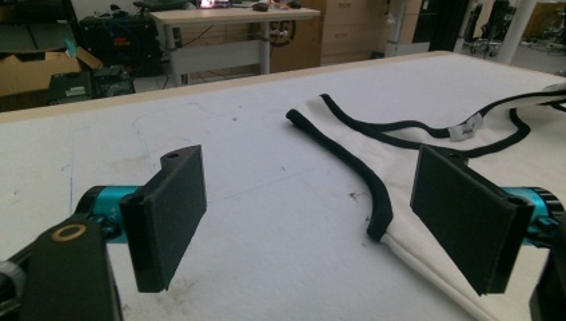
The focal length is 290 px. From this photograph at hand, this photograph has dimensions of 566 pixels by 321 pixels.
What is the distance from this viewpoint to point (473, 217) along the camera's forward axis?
0.076 metres

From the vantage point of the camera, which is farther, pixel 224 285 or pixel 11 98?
pixel 11 98

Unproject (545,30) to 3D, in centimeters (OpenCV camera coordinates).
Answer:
(310.0, -154.2, 341.2)

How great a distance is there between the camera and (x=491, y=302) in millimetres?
140

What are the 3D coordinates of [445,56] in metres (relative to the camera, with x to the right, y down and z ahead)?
(0.322, -0.206, 0.572)

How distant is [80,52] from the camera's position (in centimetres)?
212.8

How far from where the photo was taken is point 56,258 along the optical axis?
2.17 inches

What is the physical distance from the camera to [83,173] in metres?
0.222

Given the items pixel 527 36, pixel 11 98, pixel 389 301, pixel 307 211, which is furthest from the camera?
pixel 527 36

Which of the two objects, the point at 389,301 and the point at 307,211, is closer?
the point at 389,301

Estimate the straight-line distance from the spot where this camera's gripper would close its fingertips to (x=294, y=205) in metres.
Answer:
0.087

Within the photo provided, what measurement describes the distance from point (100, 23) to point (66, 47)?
0.308m

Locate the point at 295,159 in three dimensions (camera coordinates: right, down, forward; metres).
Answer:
(0.010, -0.001, 0.244)

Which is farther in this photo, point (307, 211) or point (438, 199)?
point (307, 211)

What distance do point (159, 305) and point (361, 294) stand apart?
0.097m

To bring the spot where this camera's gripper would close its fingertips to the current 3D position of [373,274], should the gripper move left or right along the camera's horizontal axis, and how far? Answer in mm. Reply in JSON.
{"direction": "right", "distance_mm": 38}

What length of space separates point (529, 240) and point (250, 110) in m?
0.286

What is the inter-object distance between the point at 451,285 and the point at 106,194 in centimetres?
16.2

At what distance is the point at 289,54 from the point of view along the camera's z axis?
2.323m

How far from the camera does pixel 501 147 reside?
265mm

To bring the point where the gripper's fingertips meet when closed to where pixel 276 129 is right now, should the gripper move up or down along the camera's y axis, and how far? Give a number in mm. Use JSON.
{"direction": "up", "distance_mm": 39}

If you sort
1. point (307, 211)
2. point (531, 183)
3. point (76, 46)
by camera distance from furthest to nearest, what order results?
point (76, 46) > point (531, 183) > point (307, 211)

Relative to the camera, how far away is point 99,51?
2299mm

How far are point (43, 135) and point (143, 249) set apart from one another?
0.924 feet

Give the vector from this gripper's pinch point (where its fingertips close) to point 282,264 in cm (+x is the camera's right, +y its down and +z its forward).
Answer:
(-1.0, 4.9, 4.4)

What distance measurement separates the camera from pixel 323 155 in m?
0.250

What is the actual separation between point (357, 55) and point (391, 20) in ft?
2.758
